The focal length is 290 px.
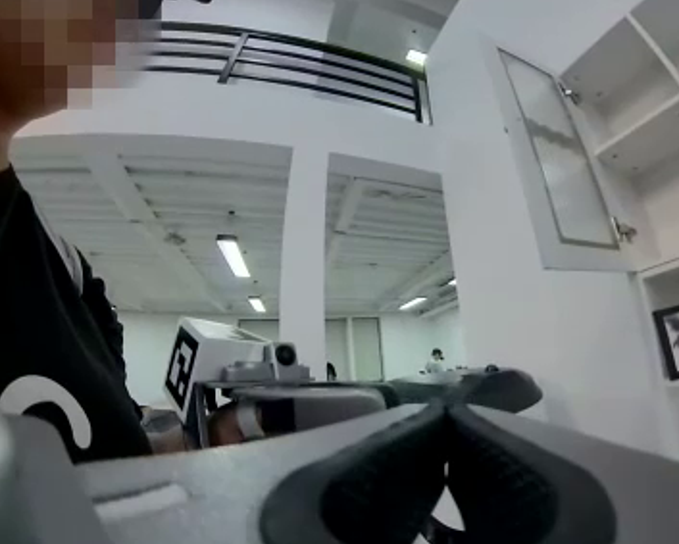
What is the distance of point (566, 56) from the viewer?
75.4cm

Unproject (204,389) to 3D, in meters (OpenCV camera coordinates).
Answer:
(-0.094, 0.077, 0.198)

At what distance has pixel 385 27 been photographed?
309.2 centimetres

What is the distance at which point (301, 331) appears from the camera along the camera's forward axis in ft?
4.696

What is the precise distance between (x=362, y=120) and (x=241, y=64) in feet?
3.812

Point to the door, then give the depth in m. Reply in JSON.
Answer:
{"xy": [572, 166], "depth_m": 0.461}

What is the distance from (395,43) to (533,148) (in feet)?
13.117

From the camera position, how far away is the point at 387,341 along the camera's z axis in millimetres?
5026

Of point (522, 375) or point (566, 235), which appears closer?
point (566, 235)

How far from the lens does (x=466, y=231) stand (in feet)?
5.019

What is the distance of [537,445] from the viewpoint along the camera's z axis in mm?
61

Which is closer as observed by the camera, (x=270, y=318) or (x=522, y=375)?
(x=522, y=375)

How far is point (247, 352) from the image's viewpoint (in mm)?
217

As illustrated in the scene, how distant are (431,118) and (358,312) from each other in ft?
11.958

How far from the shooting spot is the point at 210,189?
2633 mm

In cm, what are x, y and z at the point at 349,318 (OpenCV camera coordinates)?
(15.3, 81.9, 526.1)

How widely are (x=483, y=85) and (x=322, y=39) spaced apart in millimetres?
2115

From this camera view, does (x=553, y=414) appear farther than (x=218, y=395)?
Yes
